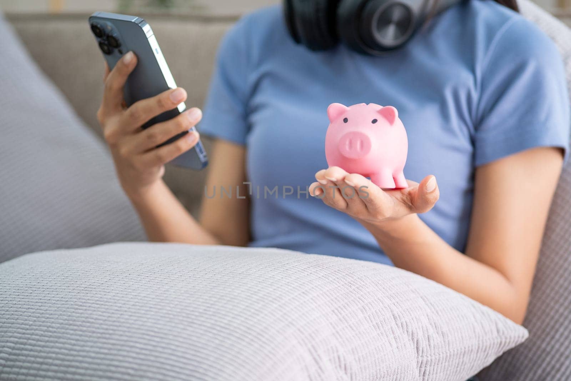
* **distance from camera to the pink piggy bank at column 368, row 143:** 58.1 cm
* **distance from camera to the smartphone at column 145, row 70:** 71.7 cm
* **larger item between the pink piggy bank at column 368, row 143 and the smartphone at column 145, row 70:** the smartphone
